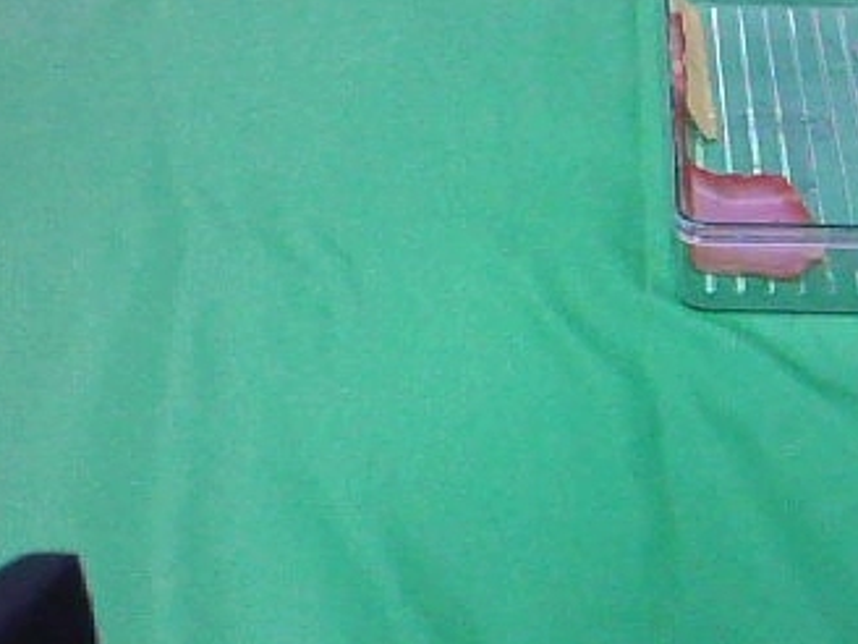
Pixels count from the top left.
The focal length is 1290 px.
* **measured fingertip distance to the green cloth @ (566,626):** 271 mm
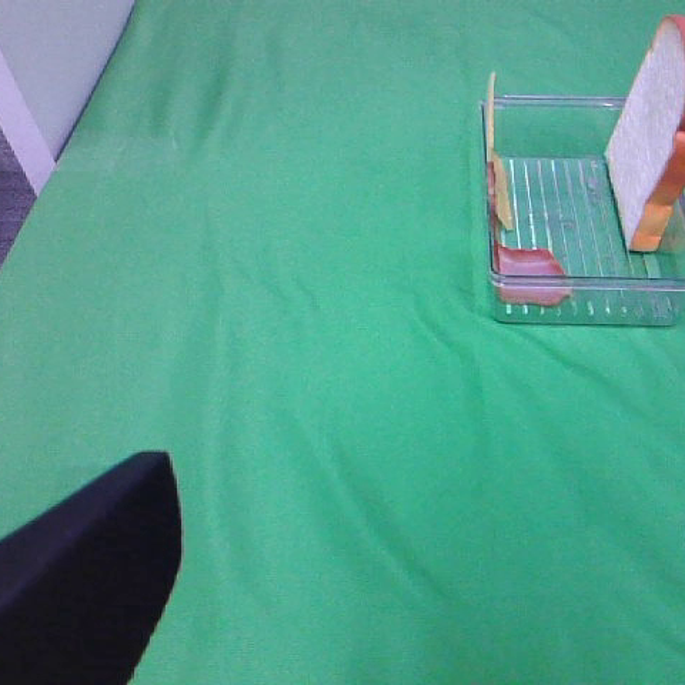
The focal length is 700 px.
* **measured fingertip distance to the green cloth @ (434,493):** 273 mm
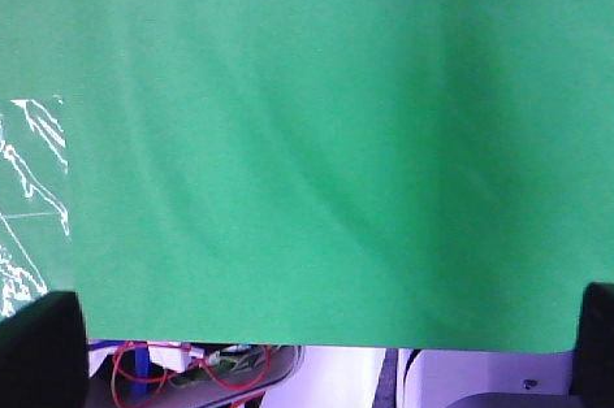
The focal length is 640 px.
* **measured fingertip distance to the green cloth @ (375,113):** 212 mm
